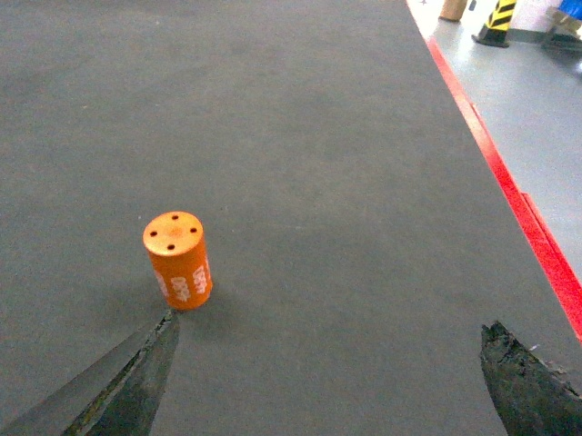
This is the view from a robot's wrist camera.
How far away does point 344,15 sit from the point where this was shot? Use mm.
1023
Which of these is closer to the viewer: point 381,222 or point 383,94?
point 381,222
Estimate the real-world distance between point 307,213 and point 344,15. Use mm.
845
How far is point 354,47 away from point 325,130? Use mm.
399
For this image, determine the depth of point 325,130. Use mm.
564
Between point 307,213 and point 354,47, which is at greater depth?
point 354,47
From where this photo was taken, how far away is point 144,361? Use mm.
81
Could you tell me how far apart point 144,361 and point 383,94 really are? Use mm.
683
